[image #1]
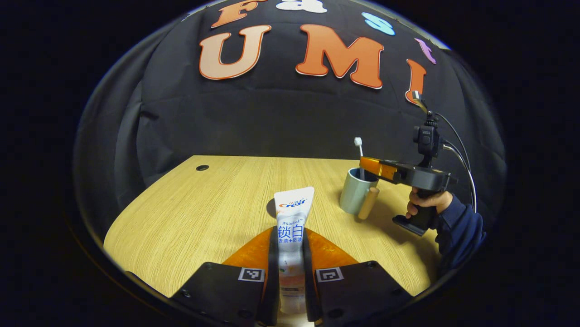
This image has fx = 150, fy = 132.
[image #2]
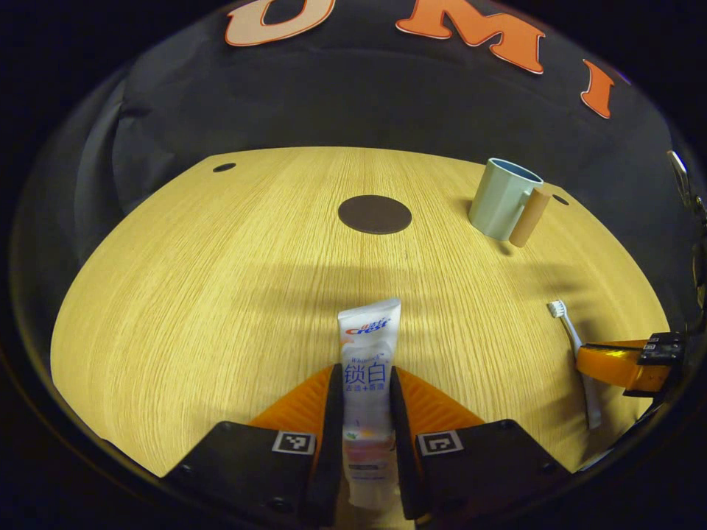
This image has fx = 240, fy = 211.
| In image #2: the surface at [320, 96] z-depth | 41 cm. |
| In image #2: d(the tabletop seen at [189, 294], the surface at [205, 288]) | 2 cm. |
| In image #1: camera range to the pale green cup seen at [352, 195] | 32 cm. |
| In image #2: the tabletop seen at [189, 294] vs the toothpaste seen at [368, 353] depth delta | 7 cm. |
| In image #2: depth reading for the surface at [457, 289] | 21 cm. |
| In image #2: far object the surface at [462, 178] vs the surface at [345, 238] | The surface at [462, 178]. |
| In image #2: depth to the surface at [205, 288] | 20 cm. |
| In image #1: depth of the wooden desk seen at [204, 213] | 31 cm. |
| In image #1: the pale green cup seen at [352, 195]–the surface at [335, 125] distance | 39 cm. |
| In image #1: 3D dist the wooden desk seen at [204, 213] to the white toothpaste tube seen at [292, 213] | 29 cm. |
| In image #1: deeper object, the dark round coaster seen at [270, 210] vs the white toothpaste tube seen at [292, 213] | The dark round coaster. |
